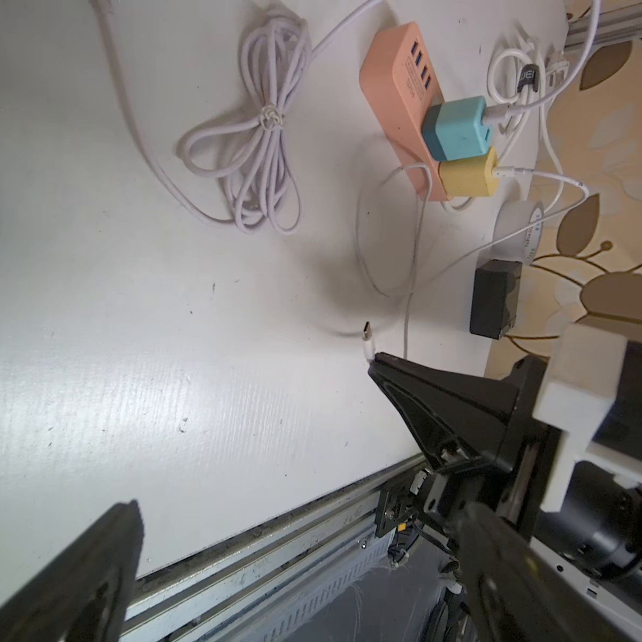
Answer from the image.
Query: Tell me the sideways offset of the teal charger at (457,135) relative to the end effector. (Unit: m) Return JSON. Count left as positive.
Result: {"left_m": -0.128}
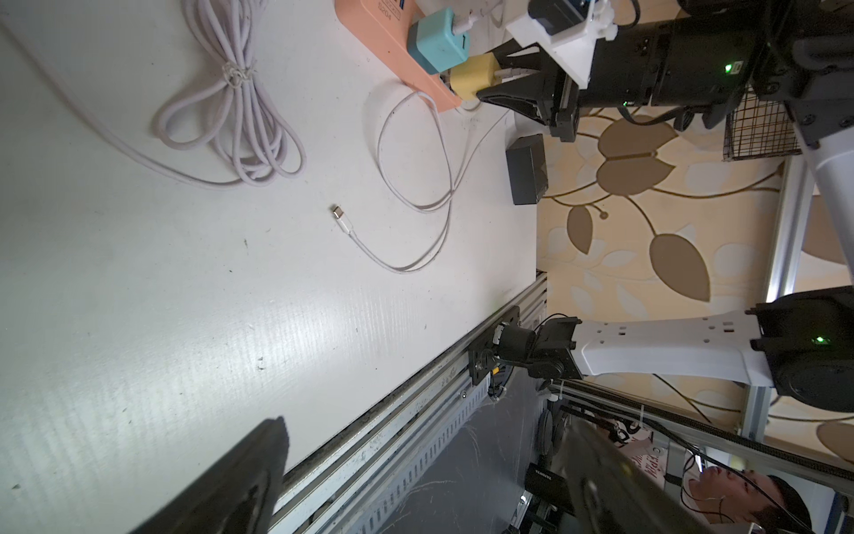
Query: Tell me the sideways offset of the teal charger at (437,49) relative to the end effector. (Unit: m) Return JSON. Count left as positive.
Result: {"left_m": -0.011}
